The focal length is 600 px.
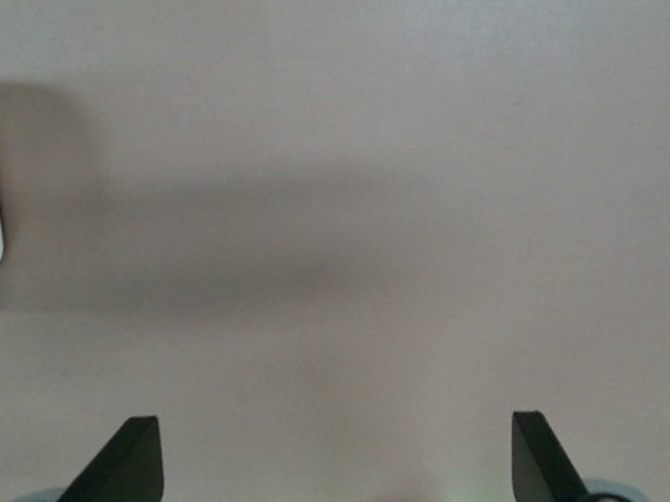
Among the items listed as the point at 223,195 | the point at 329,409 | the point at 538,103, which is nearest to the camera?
the point at 538,103

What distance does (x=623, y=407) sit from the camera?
671 millimetres

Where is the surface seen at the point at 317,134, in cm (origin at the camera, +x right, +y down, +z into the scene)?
(-1.8, -12.2, 61.5)

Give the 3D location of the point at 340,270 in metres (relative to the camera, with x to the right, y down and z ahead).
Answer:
(0.007, 0.021, 0.657)

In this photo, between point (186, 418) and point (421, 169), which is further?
point (186, 418)

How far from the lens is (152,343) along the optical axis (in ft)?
2.31

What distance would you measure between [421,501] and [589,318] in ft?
0.99

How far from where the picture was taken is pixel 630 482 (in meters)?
0.70

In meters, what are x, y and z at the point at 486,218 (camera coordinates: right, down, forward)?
(0.161, -0.034, 0.623)

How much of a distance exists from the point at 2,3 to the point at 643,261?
2.363 feet

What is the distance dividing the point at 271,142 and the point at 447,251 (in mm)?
221

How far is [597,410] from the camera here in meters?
0.68

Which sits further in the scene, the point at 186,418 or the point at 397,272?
the point at 186,418

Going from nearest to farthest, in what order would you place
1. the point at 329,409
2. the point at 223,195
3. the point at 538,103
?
the point at 538,103, the point at 223,195, the point at 329,409

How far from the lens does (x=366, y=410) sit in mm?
704

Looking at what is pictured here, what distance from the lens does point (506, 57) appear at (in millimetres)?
572

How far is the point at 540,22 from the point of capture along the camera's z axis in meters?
0.56

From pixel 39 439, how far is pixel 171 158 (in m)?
0.39

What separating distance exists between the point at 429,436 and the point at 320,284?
0.23 m

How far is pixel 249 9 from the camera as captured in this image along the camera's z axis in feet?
1.92

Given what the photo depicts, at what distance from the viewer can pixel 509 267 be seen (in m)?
0.64

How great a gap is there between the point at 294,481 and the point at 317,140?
0.41 metres

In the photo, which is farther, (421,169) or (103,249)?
(103,249)
